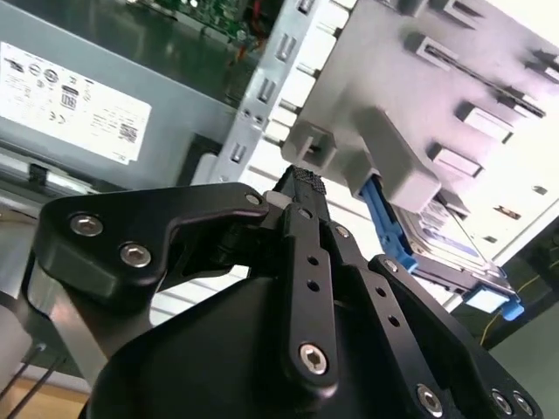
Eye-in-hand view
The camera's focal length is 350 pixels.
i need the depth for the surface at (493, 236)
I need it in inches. About 17 in.
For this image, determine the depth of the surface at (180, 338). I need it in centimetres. About 6 cm.
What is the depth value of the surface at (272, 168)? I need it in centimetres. About 39 cm.
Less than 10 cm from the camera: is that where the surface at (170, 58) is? No.
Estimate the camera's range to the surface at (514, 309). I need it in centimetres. About 27 cm.
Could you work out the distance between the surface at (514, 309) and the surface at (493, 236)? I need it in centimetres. About 20 cm.
